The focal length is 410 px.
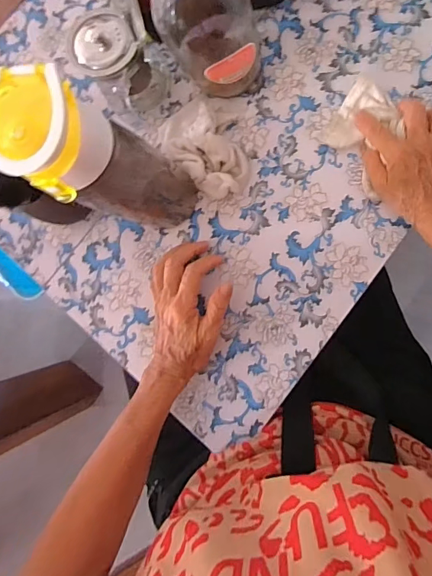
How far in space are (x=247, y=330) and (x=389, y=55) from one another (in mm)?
357

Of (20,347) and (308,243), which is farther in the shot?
(20,347)

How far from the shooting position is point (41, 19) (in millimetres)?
539

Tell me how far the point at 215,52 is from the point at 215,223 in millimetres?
199

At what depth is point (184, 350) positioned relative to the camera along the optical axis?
0.436 m

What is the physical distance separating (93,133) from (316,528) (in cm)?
29.1

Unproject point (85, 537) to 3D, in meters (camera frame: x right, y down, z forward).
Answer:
(-0.098, 0.190, 0.398)

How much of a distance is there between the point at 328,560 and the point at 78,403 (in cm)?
82.3

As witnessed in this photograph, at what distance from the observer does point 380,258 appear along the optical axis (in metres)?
0.429

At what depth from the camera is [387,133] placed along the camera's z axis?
15.07 inches

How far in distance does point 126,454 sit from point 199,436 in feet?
0.281

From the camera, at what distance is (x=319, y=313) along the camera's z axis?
448 millimetres

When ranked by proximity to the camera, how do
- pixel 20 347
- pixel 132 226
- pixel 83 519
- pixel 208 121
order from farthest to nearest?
1. pixel 20 347
2. pixel 132 226
3. pixel 208 121
4. pixel 83 519

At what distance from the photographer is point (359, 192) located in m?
0.432

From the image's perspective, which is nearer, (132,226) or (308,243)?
(308,243)

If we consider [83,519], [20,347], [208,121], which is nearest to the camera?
[83,519]

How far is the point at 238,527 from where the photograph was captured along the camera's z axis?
1.072ft

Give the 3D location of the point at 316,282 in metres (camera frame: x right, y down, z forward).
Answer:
(0.112, -0.010, 0.448)

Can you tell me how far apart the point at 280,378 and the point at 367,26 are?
41.8 cm

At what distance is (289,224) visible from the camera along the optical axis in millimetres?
454

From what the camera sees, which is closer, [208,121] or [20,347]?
[208,121]

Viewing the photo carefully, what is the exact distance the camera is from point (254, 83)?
17.94 inches

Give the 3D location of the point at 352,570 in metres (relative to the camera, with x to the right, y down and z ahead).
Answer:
(0.076, 0.146, 0.249)
